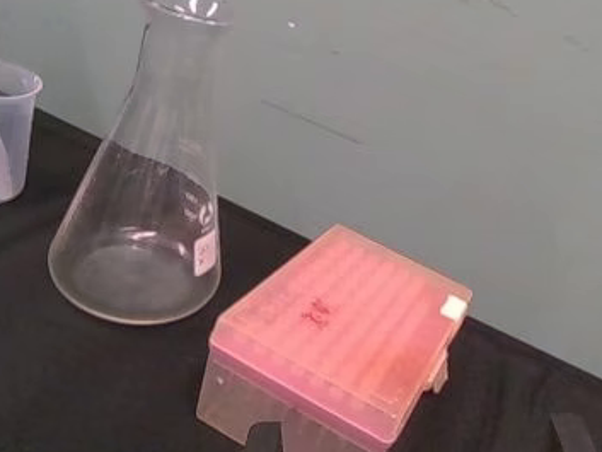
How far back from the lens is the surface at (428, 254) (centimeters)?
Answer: 71 cm.
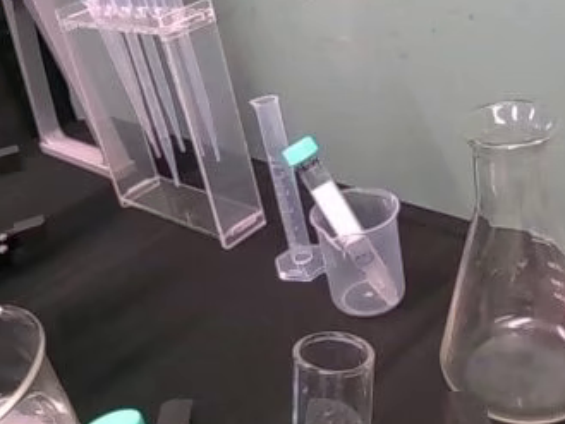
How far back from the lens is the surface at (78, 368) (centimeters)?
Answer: 45 cm.
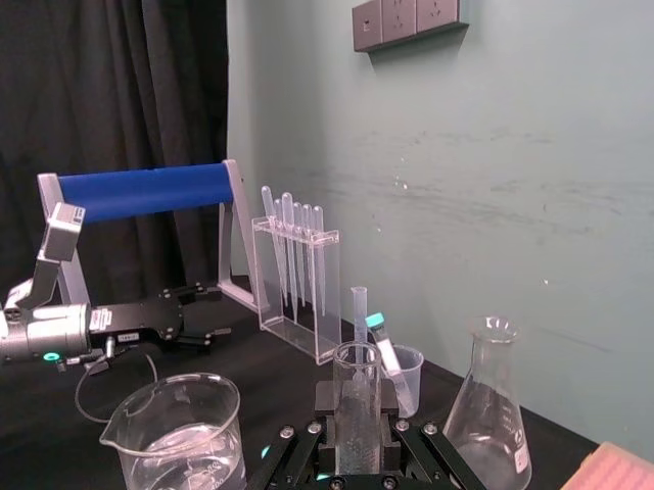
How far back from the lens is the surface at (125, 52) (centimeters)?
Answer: 99 cm.
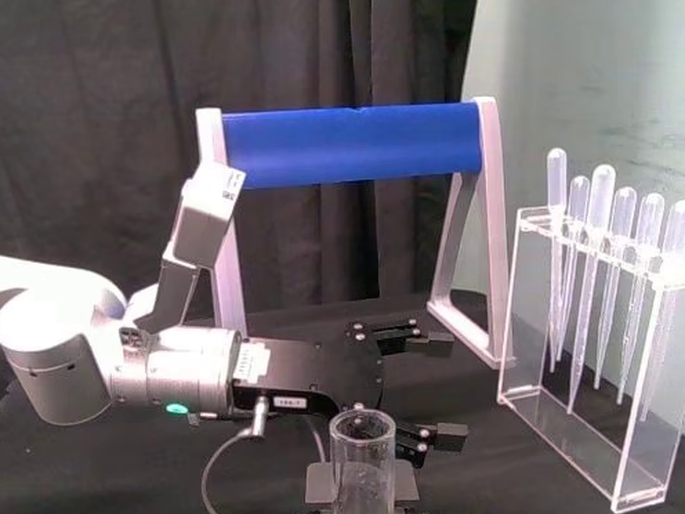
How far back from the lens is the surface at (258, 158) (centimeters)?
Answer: 50 cm.
